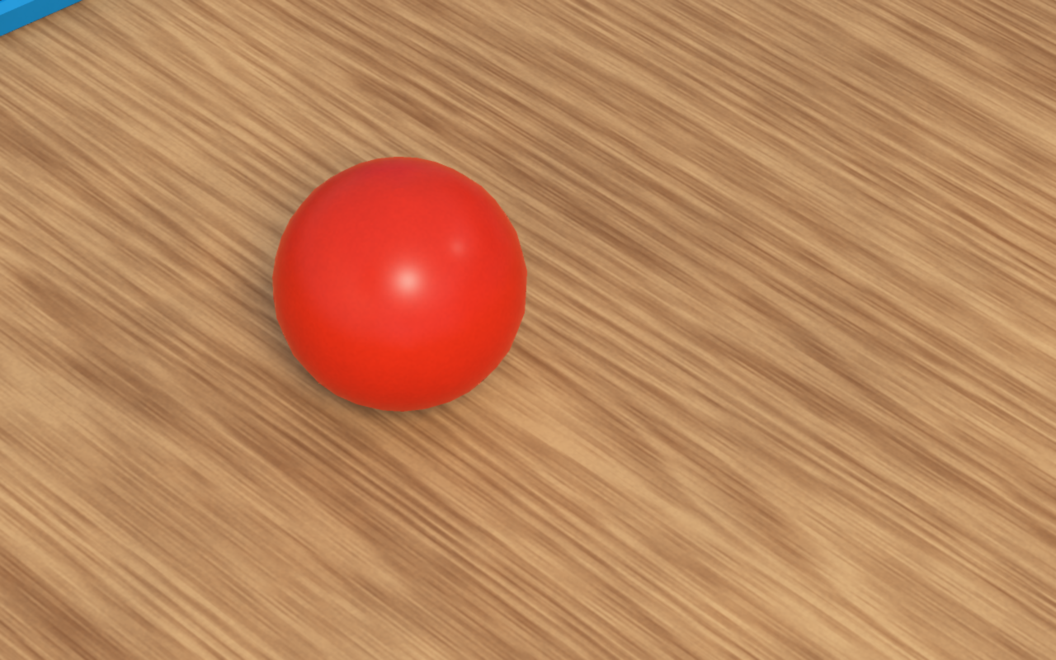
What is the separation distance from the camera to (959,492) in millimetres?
444

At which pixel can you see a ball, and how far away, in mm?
[399, 284], 421 mm

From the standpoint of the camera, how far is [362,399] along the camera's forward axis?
1.428ft

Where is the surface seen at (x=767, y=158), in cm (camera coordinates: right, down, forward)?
(4.5, -3.2, 49.8)

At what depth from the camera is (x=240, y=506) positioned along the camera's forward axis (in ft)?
1.431

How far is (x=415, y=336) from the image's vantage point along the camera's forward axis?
42.3 cm

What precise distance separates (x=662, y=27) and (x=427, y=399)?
12.2 centimetres

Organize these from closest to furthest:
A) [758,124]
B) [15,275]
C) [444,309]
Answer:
[444,309] → [15,275] → [758,124]

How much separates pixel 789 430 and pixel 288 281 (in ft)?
0.297

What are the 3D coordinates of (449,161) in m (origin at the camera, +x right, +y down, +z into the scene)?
(-0.015, -0.032, 0.495)

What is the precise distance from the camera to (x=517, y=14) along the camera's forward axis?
52.5 cm

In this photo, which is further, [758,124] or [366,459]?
[758,124]

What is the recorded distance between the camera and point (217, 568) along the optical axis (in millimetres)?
427

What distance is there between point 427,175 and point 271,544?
0.066 meters

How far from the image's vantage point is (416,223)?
424 millimetres

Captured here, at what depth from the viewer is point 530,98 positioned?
508 mm

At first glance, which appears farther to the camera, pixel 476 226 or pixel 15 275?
pixel 15 275
